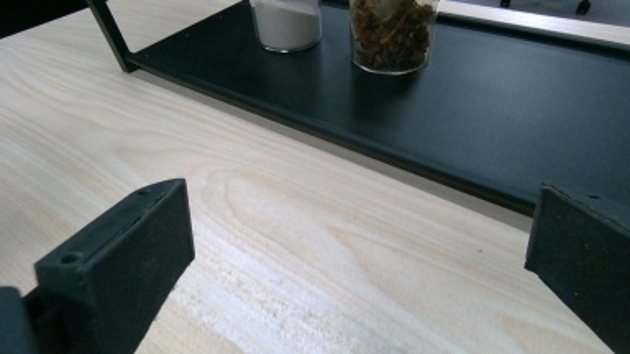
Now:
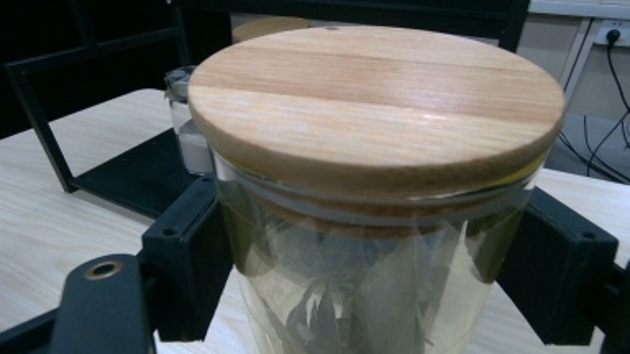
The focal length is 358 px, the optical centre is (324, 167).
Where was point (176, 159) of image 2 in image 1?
[250, 34]
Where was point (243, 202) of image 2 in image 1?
on the gripper
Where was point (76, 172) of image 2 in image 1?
[134, 49]
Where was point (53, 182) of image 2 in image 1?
[110, 62]
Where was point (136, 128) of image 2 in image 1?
[199, 6]
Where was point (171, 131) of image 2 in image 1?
[243, 3]
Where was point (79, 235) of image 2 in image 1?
[140, 118]
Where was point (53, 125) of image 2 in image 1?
[110, 4]
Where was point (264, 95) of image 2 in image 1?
out of view
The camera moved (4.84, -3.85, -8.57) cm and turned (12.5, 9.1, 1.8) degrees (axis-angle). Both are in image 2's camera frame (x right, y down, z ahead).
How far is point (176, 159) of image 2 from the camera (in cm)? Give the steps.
Match in image 1: (250, 34)
Lens distortion: small
With the camera's turn undone = (250, 34) rotated by (-12.5, -9.1, -1.8) degrees = (191, 117)
Disparity in y = 117 − 159 = -42 px
Pixels from centre = 117 − 167 = -50 px
Depth = (focal length × move down − pixels from centre × move ahead) / disparity = (358 × (-3.85) − (-50) × (-8.57)) / (-42) = (-1378.3 − 428.5) / (-42) = -1806.8 / (-42) = 43.0 cm
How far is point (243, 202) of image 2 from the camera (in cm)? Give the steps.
Match in image 1: it moves with the camera, so can't triangulate
Estimated depth ≈ 6.0 cm
